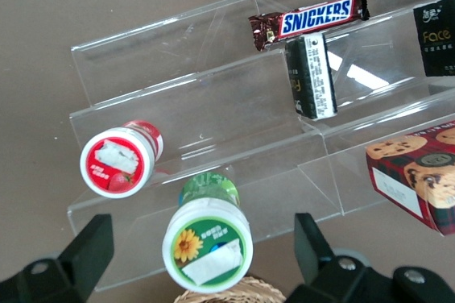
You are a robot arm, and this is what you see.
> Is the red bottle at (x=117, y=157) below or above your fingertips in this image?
above
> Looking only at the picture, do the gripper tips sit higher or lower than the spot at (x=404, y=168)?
lower
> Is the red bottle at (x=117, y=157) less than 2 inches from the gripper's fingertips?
no
